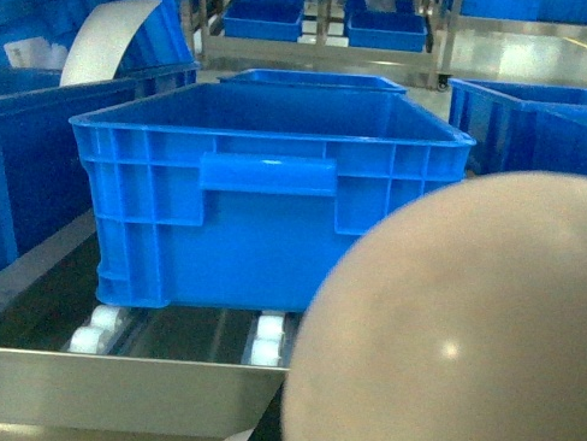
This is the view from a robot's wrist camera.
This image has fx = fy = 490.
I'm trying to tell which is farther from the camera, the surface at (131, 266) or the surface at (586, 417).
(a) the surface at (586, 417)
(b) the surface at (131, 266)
(b) the surface at (131, 266)
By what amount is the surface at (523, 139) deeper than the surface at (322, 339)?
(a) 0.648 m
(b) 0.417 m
(a) 0.648 m
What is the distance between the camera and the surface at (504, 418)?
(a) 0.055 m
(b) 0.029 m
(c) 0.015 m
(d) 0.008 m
(a) 0.055 m
